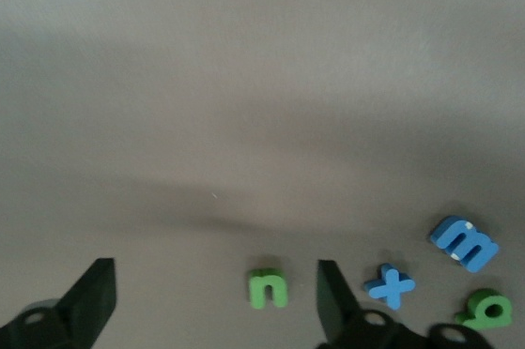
> Relative to my fingertips, how far to the side is the small green letter at x=261, y=279 (millimetres)?
right by 24
> How much reach is still needed along the approach axis to get level with the small green letter at x=261, y=279 (millimetres)? Number only.
60
